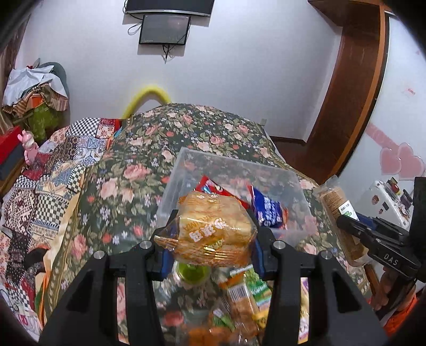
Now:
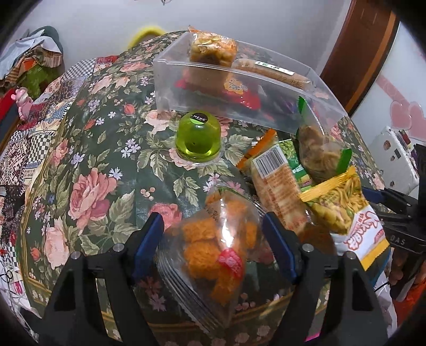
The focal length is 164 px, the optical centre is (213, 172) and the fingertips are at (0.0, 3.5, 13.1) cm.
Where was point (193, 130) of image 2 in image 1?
[189, 271]
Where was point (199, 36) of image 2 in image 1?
[192, 207]
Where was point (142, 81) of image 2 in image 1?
[145, 200]
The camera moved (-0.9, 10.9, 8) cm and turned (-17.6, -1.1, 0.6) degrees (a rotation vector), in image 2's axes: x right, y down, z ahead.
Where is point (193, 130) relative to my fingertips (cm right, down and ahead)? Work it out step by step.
Match in image 1: (189, 271)
Lens distortion: too large to triangulate
Depth ≈ 14.3 cm
Right of the camera = (x − centre x) × depth ÷ focal length = (193 − 213) × 14.3 ÷ 164 = -1.7 cm
Down from the camera = (y − centre y) × depth ÷ focal length = (130 − 172) × 14.3 ÷ 164 = -3.7 cm
From the fingertips = (right, down, depth) − fingertips = (-1.7, -3.7, 14.3) − (0.0, 3.5, 13.1) = (-1.7, -7.2, 1.2) cm
Between the fingers? no
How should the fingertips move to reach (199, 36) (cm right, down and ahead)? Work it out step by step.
Match in image 1: (192, 207)
Lens distortion: too large to triangulate
Depth ≈ 12.6 cm
Right of the camera ≈ -1.5 cm
Down from the camera ≈ -14.1 cm
From the fingertips = (right, down, depth) − fingertips = (-1.5, -14.1, 12.6) − (0.0, 3.5, 13.1) = (-1.5, -17.6, -0.5) cm
Between the fingers? no
